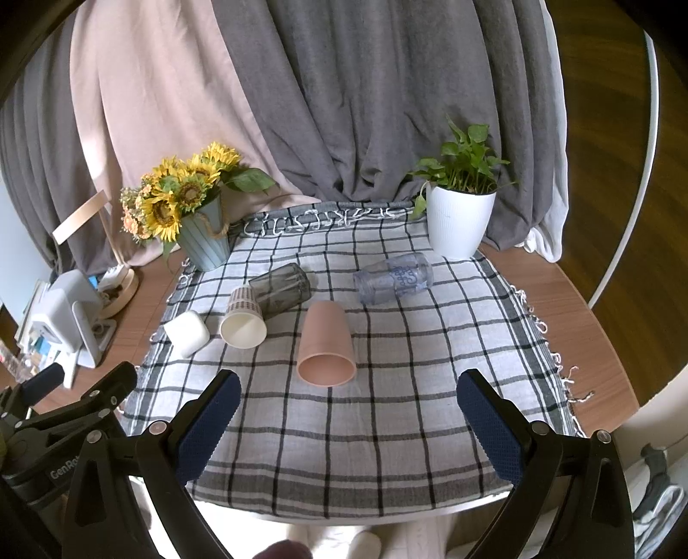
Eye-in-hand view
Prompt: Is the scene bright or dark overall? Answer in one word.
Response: Bright

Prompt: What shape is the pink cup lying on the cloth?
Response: It is a rounded, slightly tapered cylinder with an open circular end.

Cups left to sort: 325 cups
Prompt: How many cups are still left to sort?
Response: 325 cups

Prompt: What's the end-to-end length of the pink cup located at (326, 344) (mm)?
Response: 123 mm

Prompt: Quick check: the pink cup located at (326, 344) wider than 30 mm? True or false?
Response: true

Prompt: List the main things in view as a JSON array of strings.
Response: ["cups", "checked cloth", "table", "artificial-looking sunflowers", "potted plant", "curtains", "gripper jaws"]

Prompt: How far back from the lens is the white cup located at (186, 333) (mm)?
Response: 371 mm

